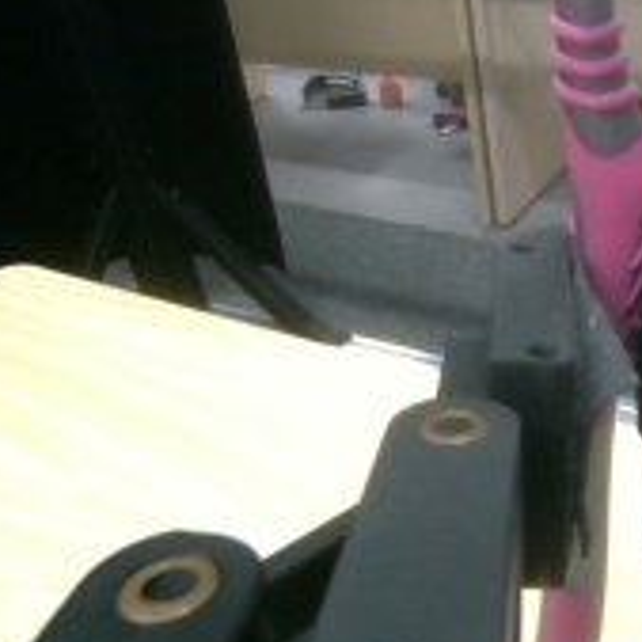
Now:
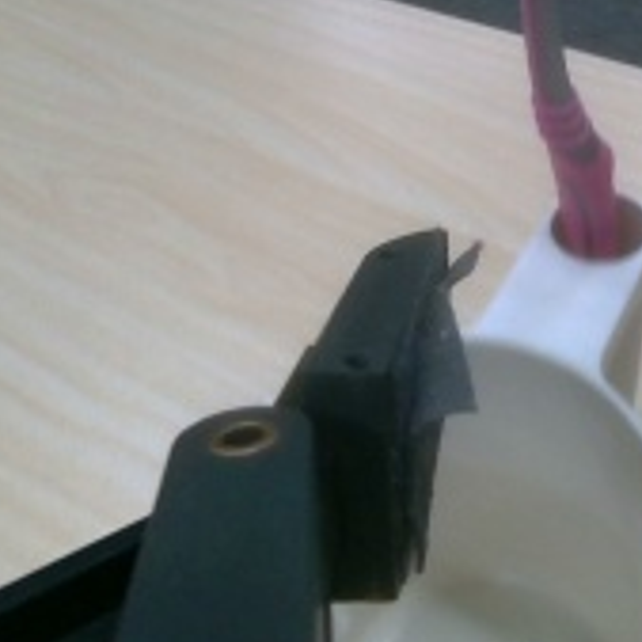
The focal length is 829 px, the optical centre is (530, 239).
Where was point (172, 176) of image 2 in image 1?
hidden
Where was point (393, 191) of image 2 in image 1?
hidden
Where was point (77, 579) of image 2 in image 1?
on the gripper
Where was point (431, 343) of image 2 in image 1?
on the gripper
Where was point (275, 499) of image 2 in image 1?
on the gripper
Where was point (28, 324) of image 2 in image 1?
out of view
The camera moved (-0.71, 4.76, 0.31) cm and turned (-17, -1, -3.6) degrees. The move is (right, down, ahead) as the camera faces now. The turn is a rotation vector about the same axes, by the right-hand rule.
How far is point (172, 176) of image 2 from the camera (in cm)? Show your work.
In image 1: hidden, so can't triangulate
Estimated depth ≈ 32.8 cm
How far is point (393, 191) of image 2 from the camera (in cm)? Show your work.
In image 1: hidden, so can't triangulate
Estimated depth ≈ 31.6 cm
